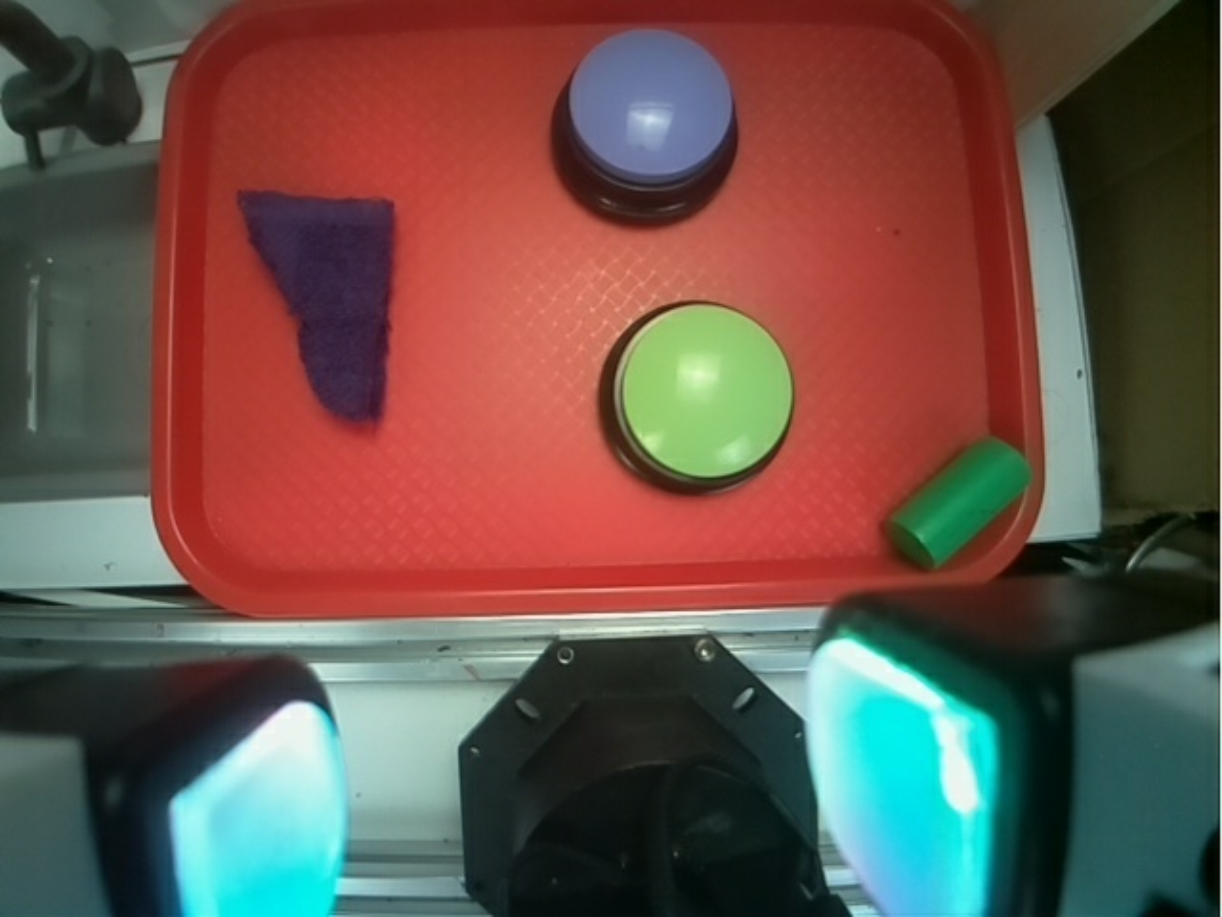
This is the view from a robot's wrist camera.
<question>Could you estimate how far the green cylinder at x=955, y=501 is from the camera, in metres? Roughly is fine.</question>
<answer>Around 0.28 m</answer>
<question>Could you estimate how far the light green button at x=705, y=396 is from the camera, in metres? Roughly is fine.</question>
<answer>Around 0.26 m</answer>
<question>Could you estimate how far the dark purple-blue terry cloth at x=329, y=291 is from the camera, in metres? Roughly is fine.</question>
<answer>Around 0.29 m</answer>
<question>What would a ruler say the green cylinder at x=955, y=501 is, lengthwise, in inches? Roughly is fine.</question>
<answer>Around 3 in</answer>
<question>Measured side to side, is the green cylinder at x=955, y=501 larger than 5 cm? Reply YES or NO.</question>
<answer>NO</answer>
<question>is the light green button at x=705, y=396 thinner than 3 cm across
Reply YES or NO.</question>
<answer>NO</answer>
